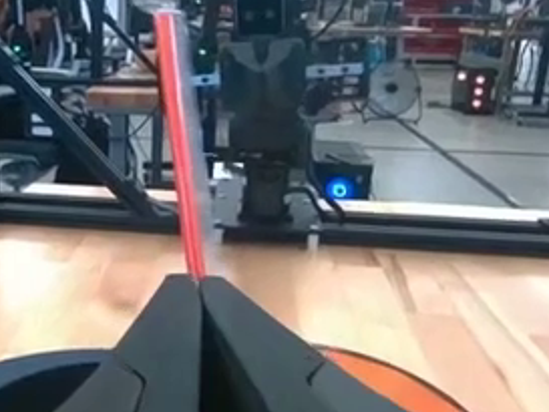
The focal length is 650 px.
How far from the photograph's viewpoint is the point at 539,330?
613mm

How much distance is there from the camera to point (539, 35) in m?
5.134

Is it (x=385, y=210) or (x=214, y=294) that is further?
(x=385, y=210)

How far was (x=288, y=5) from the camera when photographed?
1.969 ft

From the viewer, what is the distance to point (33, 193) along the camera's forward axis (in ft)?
2.596

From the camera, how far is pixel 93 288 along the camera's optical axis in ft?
1.952

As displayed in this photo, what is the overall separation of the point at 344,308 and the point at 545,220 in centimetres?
36.5

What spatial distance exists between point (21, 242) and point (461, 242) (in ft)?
1.609

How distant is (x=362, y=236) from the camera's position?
0.771 m

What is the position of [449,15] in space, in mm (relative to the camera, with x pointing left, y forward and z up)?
(-1184, 4957, 1342)

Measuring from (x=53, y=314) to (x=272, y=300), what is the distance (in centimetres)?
19.8

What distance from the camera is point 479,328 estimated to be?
60.2 centimetres

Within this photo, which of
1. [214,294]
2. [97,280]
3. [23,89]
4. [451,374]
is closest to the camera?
[214,294]

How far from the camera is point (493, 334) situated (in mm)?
597

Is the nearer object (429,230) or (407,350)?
(407,350)

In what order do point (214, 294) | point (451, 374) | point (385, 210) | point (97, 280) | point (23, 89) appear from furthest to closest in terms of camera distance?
point (385, 210)
point (23, 89)
point (97, 280)
point (451, 374)
point (214, 294)

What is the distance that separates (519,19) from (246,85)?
4.881m

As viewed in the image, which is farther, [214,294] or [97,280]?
[97,280]

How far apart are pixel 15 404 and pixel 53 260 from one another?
32.0 centimetres

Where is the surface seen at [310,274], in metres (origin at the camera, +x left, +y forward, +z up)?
(-0.032, 0.675, -0.068)

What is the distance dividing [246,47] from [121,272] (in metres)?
0.247

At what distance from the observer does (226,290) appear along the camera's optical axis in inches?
3.90

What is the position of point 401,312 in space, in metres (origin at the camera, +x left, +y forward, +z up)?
(-0.107, 0.613, -0.094)
